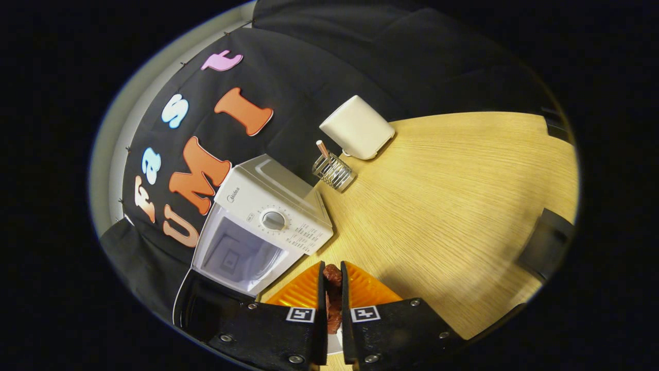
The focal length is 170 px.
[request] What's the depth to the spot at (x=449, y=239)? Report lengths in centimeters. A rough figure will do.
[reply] around 14 centimeters
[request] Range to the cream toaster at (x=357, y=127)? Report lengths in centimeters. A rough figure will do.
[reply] around 36 centimeters
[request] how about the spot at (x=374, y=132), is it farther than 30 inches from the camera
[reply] no
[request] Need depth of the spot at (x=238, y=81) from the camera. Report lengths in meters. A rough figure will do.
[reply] around 0.53 meters
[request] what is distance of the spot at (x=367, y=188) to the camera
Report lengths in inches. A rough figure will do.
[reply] around 14 inches
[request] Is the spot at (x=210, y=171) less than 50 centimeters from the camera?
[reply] no
